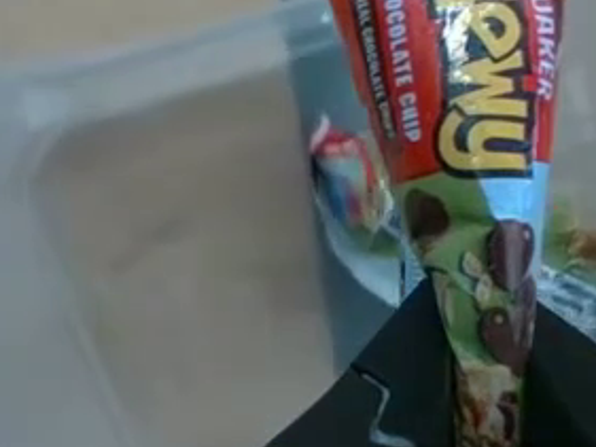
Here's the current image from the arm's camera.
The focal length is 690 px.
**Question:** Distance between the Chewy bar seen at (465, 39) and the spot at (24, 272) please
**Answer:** 5.7 inches.

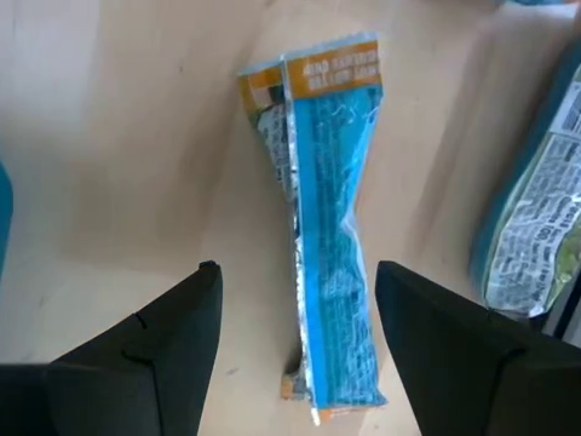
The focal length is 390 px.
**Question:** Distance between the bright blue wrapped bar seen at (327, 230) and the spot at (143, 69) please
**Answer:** 2.9 inches.

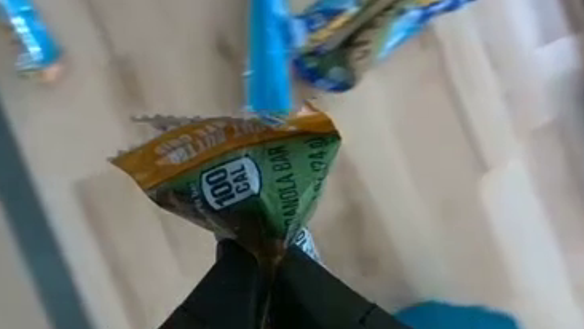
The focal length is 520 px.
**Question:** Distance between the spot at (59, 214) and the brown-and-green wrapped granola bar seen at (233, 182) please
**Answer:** 10.1 inches.

